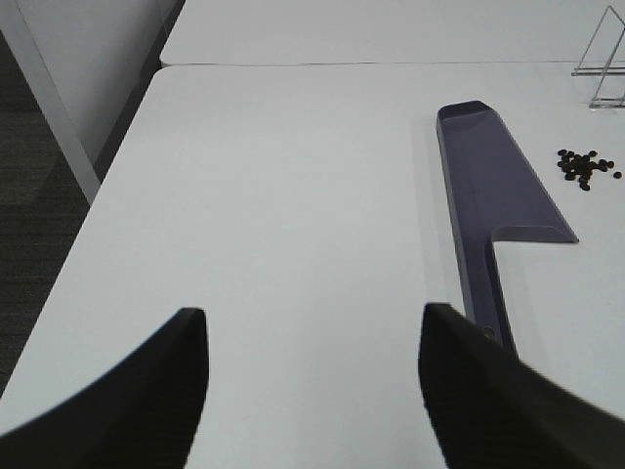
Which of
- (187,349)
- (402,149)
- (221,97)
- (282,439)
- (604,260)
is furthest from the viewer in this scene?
(221,97)

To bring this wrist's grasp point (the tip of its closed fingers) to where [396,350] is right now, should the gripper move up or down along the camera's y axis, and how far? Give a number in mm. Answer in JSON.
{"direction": "down", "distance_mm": 79}

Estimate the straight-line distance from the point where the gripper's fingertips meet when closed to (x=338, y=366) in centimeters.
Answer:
27.8

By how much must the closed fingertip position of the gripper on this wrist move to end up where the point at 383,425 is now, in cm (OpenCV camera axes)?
(5.2, 12.1, 22.9)

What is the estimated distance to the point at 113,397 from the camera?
78mm

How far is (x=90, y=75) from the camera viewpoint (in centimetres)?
61.8

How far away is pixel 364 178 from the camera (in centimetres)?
53.2

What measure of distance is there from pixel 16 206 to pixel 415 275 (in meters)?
1.62

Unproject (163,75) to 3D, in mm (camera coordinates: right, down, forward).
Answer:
(-209, -195, 688)

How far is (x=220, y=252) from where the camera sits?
46.6cm

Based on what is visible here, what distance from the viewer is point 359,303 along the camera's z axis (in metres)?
0.42

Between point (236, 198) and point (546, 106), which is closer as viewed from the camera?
point (236, 198)

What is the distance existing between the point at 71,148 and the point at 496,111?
1.710ft

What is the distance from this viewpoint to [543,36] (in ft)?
2.40

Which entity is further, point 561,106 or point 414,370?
point 561,106

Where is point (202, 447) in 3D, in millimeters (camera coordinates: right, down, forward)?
(-76, 166, 344)

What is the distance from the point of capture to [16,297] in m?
1.39

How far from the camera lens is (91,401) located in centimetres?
7.7

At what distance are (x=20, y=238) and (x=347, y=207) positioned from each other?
1418 millimetres

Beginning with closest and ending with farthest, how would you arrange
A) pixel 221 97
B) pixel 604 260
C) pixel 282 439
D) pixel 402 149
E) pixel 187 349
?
pixel 187 349 → pixel 282 439 → pixel 604 260 → pixel 402 149 → pixel 221 97

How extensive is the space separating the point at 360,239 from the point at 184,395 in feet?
1.25

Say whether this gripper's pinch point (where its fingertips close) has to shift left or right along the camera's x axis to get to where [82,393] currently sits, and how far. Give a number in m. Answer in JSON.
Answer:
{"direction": "left", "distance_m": 0.038}

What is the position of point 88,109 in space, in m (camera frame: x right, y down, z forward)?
(-0.279, -0.130, 0.611)

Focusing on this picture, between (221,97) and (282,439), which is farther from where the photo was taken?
(221,97)

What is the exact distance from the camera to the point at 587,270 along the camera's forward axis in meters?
0.44

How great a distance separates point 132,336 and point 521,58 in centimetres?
62.4

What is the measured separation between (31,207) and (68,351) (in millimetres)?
1447
